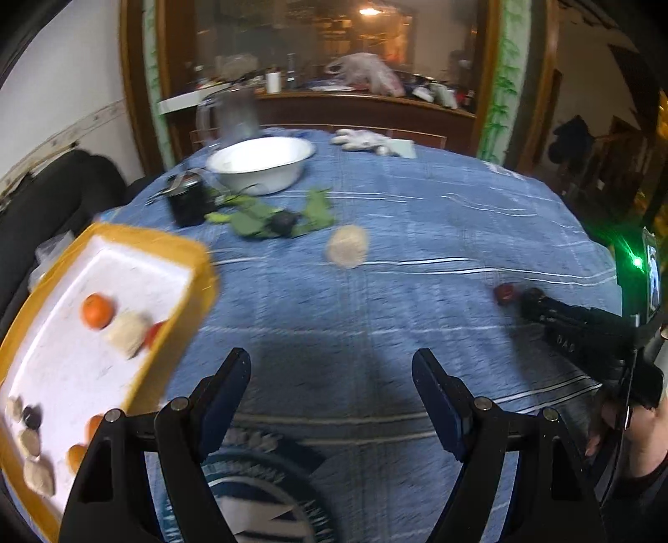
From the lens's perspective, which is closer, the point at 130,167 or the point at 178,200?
the point at 178,200

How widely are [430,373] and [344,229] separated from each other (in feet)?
0.572

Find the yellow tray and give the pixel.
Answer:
[196,261]

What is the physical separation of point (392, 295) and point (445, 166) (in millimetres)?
362

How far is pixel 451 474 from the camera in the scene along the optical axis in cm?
12.2

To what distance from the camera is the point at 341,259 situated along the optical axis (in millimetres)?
240

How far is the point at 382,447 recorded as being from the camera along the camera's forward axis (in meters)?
0.140

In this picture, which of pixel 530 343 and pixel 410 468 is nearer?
pixel 410 468

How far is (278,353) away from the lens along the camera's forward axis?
0.185 metres

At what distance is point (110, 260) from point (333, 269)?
279mm

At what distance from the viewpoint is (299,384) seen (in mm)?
169

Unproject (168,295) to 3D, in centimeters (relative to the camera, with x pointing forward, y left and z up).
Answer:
(21.1, 15.6, -1.2)

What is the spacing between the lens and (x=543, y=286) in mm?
237

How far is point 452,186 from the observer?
38.0 cm

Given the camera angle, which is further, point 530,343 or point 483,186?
point 483,186

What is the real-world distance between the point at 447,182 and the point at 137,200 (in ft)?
1.771

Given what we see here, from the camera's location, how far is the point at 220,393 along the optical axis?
7.7 cm

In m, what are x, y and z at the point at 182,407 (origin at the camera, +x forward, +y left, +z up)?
(0.065, 0.048, -0.040)
